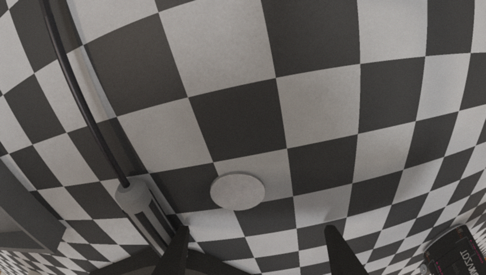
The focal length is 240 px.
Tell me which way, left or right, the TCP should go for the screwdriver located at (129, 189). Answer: left
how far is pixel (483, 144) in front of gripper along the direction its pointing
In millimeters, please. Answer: approximately 7 millimeters
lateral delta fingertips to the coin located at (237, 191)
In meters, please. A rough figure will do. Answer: left 0.01 meters
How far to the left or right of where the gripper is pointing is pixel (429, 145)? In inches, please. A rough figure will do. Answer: right 3 inches
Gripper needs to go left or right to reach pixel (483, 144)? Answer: right
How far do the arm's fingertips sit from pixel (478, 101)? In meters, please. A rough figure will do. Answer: approximately 0.13 meters
